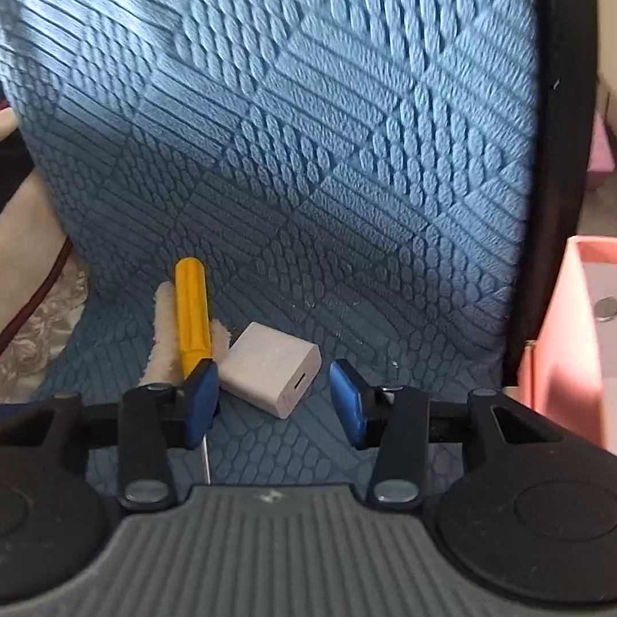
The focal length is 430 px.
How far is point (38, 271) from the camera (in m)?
0.317
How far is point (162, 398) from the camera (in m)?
0.095
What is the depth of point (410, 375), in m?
0.249
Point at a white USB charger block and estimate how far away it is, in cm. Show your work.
Location: (270, 366)
Opposite edges: (231, 346), (308, 387)
Size in the image = √((308 - 231)² + (387 - 346)²) = 87 px
Physical size ≈ 5.7 cm
Depth = focal length · physical size / size in the image = 430 · 5.7 / 87 = 28.2 cm
